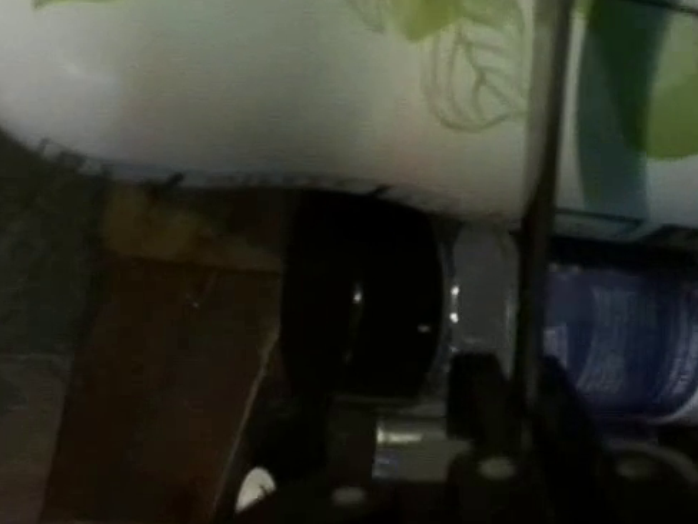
How far does the spot at pixel <43, 298> lie from the point of view of this shot? Round it.
Answer: 0.24 meters
farther from camera: the spot at pixel <109, 454> or the spot at pixel <452, 69>?
Answer: the spot at pixel <109, 454>
What's the z-distance of the spot at pixel <182, 19> from the camera? Round it.
Answer: 0.14 meters
I want to know how far the spot at pixel <332, 148> is from the camera. Round it.
Answer: 0.17 meters
For this image, determine the depth of the spot at pixel <60, 424>. Round it.
Answer: 0.27 meters
How far off is the spot at pixel <60, 424> from the spot at pixel <43, 298>? Round it.
Answer: 0.04 meters
